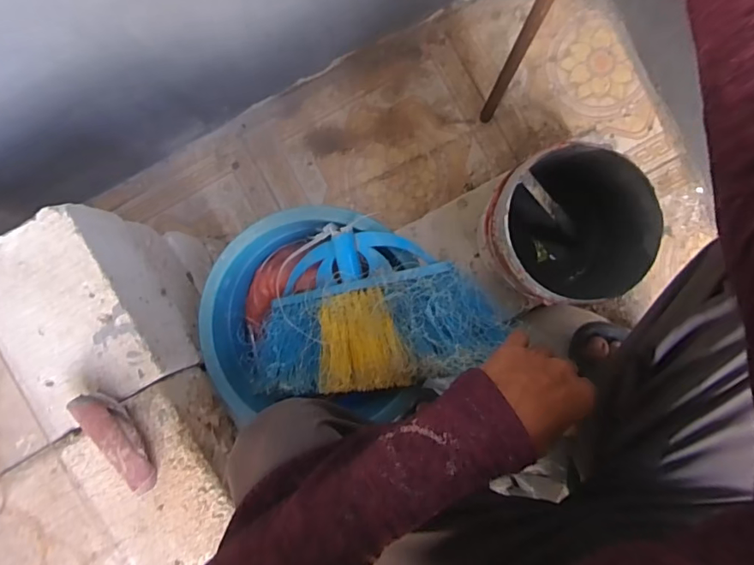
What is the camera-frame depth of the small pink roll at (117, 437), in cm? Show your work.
Edge pixels: (80, 394), (155, 485)
Actual size across the view ≈ 10.8 cm
Size in the image = √((155 − 80)² + (485 − 394)²) = 118 px
Focal length ≈ 480 px
Depth = focal length × actual size ÷ size in the image = 480 × 10.8 ÷ 118 = 43.9 cm
